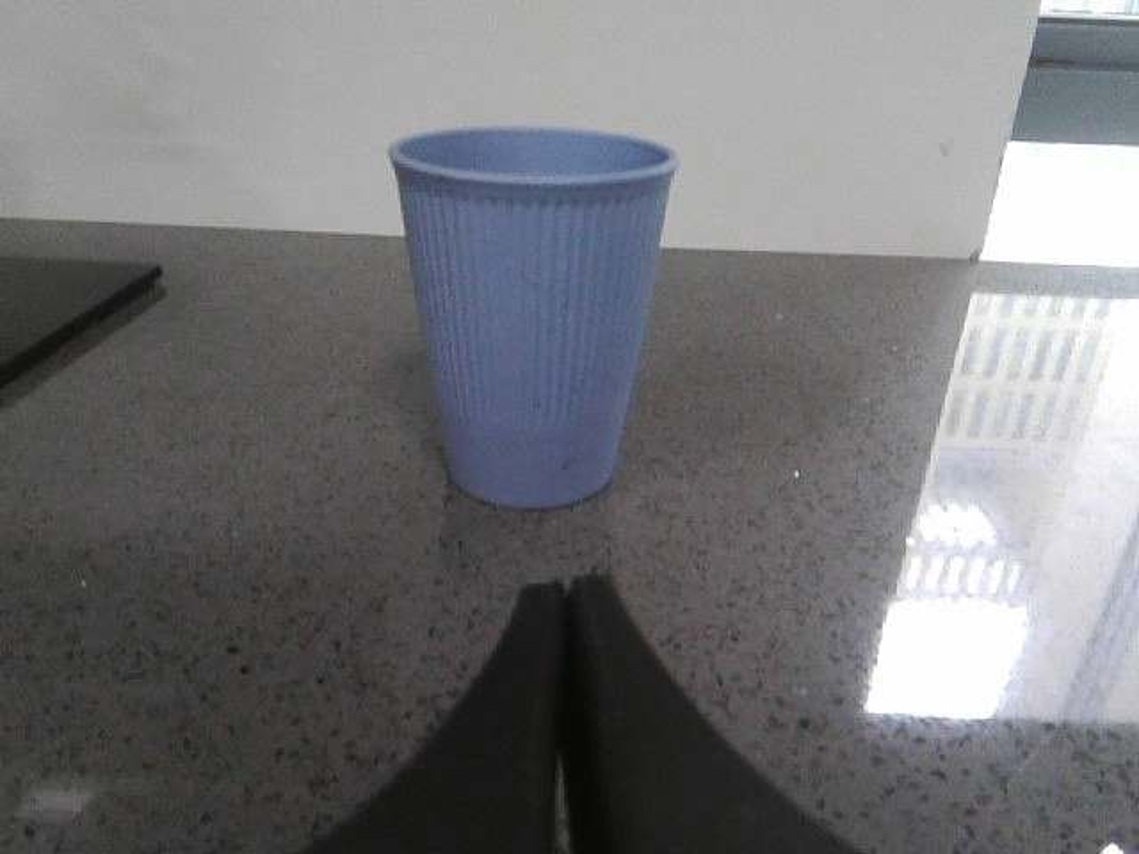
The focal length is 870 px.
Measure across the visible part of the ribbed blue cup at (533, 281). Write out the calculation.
Actual span ≈ 12.2 cm
Opposite edges: (533, 128), (533, 507)
Span in pixels = 507 - 128 = 379 px
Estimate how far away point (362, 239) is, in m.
0.540
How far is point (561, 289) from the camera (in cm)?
23.3
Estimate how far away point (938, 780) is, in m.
0.188
